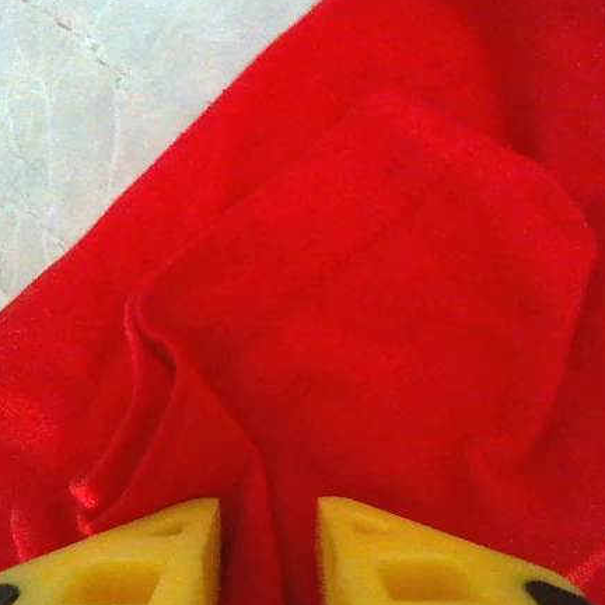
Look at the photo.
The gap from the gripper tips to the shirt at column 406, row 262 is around 5.2cm.
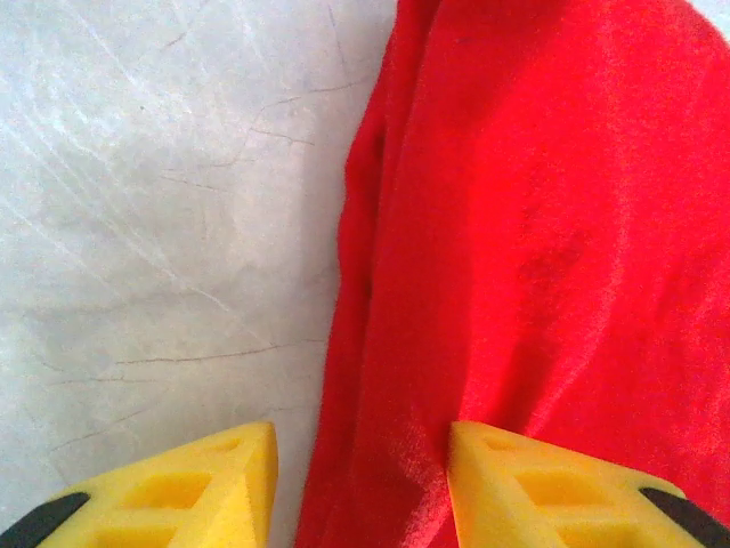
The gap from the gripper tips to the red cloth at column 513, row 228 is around 6.3cm.
